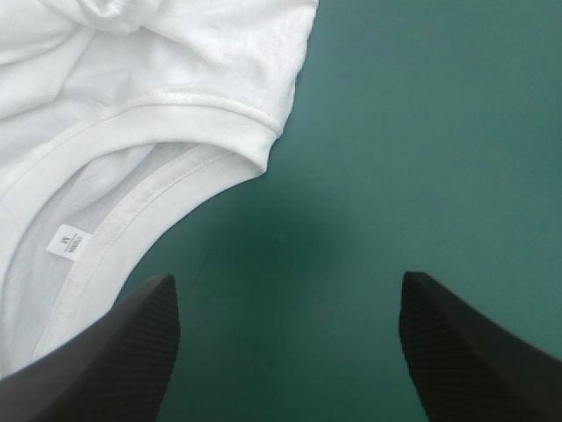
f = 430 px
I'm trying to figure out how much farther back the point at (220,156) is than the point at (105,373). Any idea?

about 146 millimetres

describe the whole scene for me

A rumpled white garment with a small white tag lies at the upper left on a plain dark green surface. Two black gripper fingers reach in from the bottom of the frame with nothing visible between them. The rest of the green surface is clear.

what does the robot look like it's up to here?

It seems to be handling a white garment on a green surface, maybe to fold or flatten it, though the exact task isn't clear.

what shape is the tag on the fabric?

Roughly rectangular, almost square

